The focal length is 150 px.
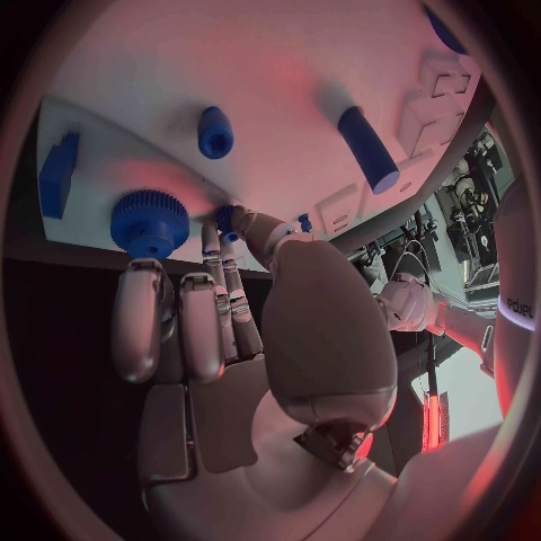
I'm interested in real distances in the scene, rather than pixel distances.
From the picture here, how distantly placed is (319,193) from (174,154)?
133mm

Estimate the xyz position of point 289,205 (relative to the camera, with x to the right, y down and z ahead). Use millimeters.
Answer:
(23, -53, 149)

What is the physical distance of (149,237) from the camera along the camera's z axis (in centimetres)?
8.4

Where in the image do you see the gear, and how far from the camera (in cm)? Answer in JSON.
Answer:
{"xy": [148, 223], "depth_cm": 8.3}

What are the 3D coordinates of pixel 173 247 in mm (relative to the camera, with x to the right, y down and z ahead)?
(-74, -15, 106)

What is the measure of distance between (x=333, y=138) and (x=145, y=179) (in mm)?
122

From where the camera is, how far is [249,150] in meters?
0.079

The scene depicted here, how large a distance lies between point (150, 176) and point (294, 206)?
13.2cm

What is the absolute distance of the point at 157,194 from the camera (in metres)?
0.080

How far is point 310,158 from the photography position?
0.096 m

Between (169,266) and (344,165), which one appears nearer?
(344,165)

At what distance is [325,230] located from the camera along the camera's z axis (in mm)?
251

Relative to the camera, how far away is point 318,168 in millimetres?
109

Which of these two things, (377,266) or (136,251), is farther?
(377,266)

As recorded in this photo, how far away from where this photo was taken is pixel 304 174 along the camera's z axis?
0.112 metres

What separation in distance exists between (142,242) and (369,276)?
77.96 inches

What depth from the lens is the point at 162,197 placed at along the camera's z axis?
83 millimetres

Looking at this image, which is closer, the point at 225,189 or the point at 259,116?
the point at 259,116
